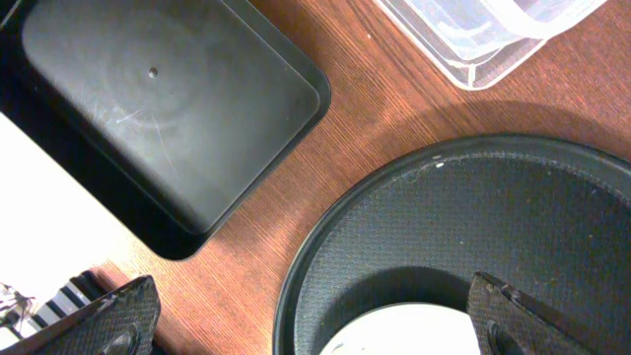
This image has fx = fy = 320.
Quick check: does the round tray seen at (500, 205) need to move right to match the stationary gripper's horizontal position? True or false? false
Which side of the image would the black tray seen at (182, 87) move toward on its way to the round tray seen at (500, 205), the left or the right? right
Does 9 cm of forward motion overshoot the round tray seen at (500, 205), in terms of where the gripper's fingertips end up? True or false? false
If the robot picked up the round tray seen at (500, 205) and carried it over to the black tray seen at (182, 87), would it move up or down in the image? up
